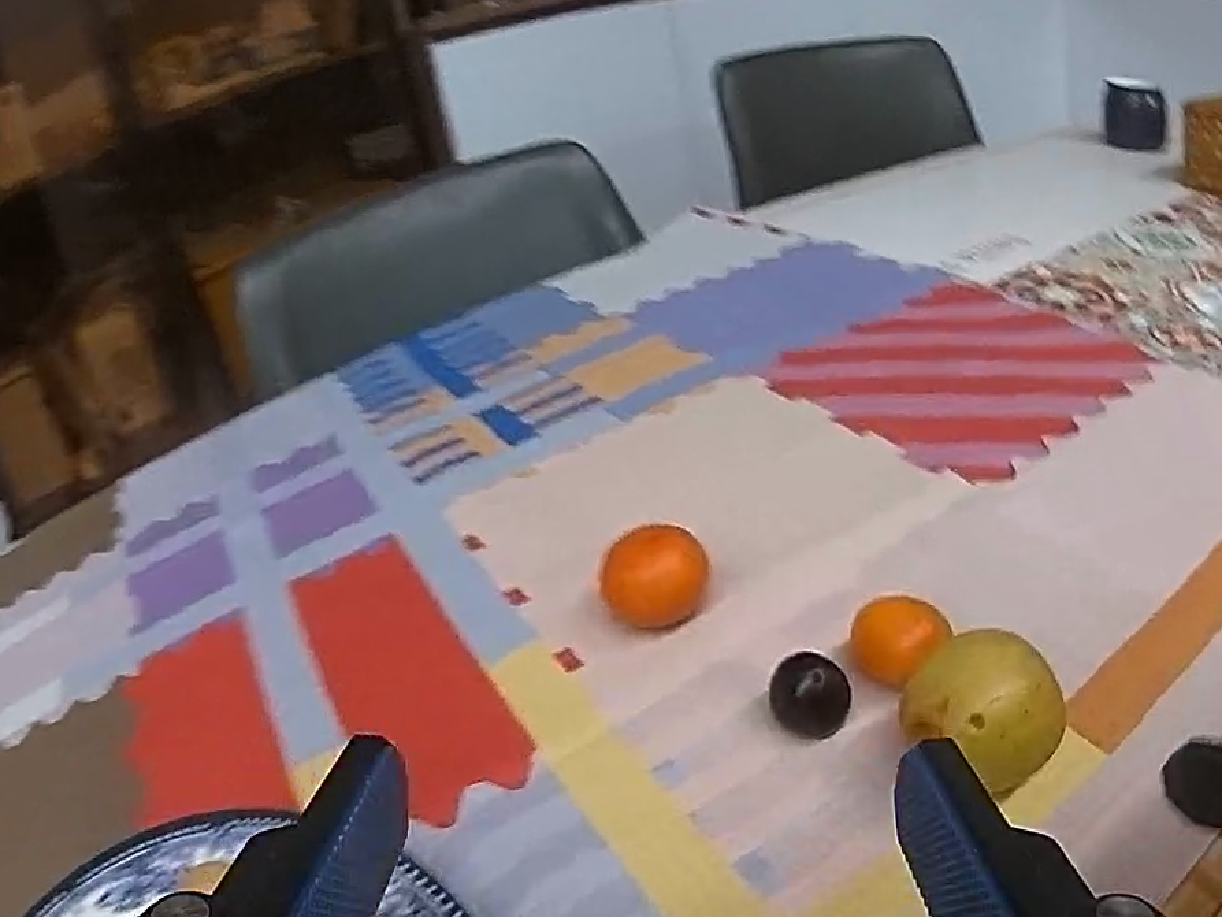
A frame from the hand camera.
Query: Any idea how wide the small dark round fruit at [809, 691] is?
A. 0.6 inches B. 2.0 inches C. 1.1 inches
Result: C
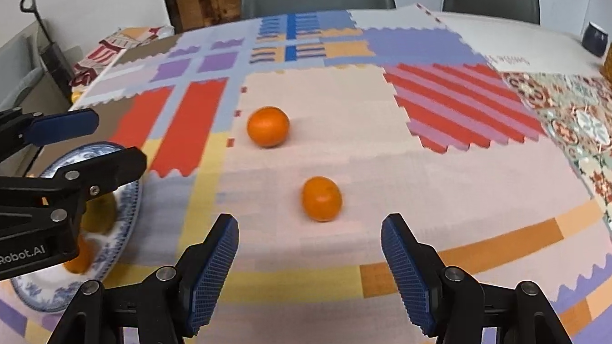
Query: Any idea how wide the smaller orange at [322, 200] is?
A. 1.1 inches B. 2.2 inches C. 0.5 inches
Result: A
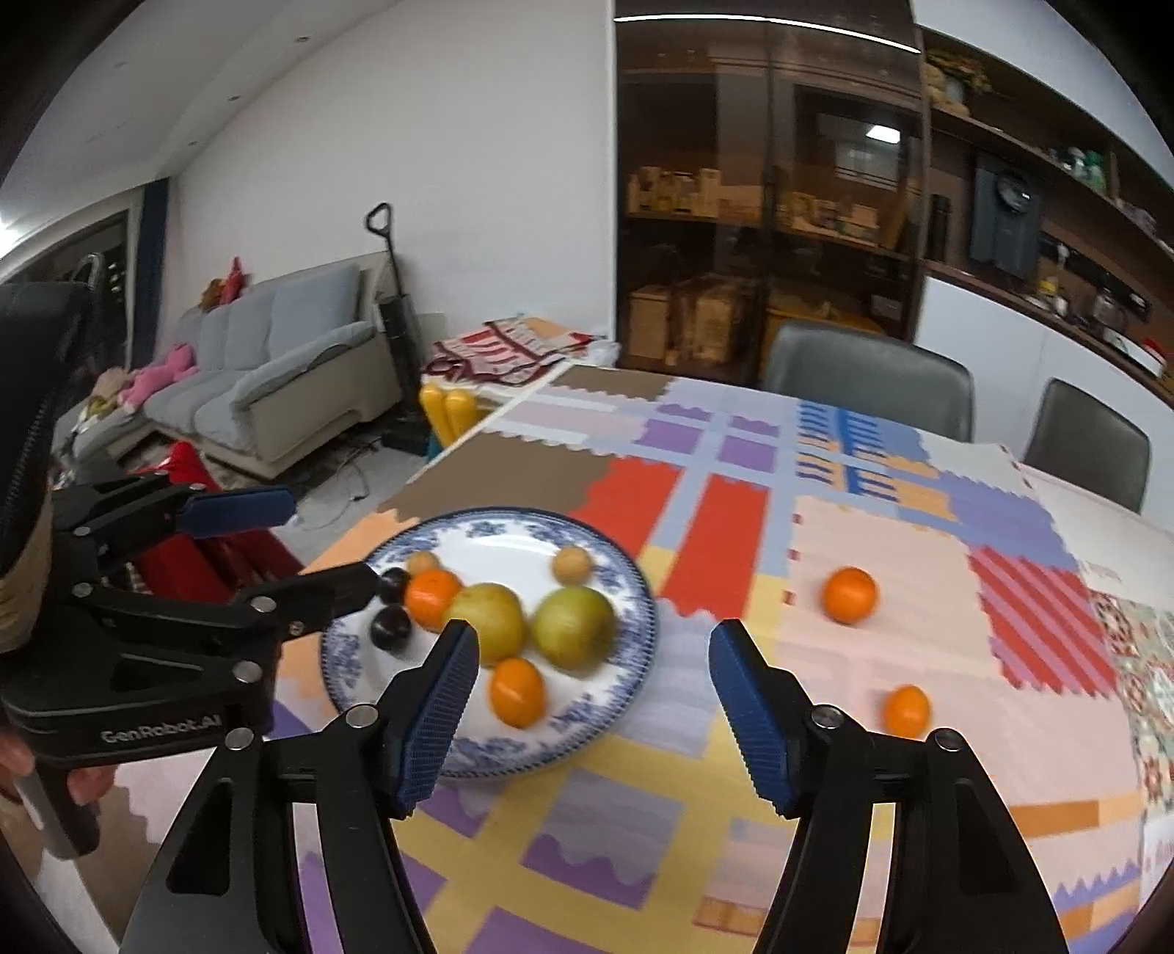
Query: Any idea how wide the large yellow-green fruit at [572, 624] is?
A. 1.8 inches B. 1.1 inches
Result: A
